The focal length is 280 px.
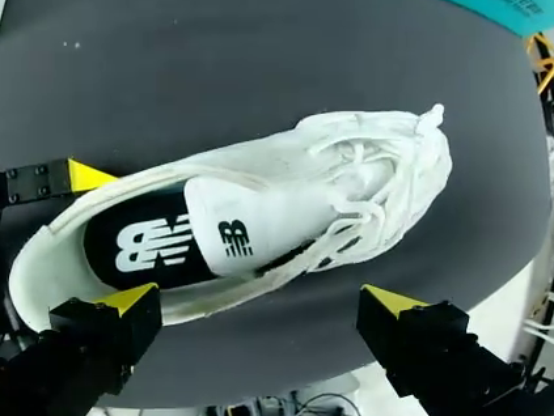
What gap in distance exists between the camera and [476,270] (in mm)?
277

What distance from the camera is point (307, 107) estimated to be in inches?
8.18

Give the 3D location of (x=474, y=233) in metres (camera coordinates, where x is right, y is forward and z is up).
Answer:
(0.235, 0.268, -0.034)

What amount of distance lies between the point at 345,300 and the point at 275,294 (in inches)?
2.53

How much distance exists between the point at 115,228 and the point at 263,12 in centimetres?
20.3

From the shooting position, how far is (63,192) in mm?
123

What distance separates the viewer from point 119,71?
17.2 centimetres

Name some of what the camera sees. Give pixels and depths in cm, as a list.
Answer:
- black insole (148,243): 15.1 cm

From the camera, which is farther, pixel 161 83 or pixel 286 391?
pixel 286 391

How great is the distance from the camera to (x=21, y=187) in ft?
0.36

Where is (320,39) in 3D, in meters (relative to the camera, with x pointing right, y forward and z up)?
(0.039, 0.205, 0.143)

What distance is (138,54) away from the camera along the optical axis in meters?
0.17

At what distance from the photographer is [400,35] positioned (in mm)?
223

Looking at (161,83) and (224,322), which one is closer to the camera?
(161,83)

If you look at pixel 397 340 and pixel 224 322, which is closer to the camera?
pixel 397 340

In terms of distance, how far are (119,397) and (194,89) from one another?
0.30 m

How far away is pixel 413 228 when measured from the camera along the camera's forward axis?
0.794ft

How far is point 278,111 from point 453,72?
221 millimetres
